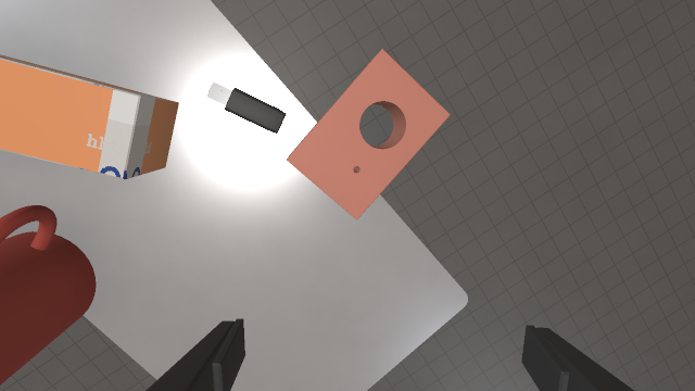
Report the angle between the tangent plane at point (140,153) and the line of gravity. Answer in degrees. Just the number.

0

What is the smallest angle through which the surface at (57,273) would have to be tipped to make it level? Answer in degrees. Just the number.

90

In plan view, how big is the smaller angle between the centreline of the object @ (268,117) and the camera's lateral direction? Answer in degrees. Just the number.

26

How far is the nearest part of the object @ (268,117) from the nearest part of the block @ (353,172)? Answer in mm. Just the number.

17

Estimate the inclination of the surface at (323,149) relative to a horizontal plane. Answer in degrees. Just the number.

0

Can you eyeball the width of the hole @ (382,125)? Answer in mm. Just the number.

32

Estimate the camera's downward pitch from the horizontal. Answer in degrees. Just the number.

79

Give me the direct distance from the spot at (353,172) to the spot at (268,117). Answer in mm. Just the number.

74

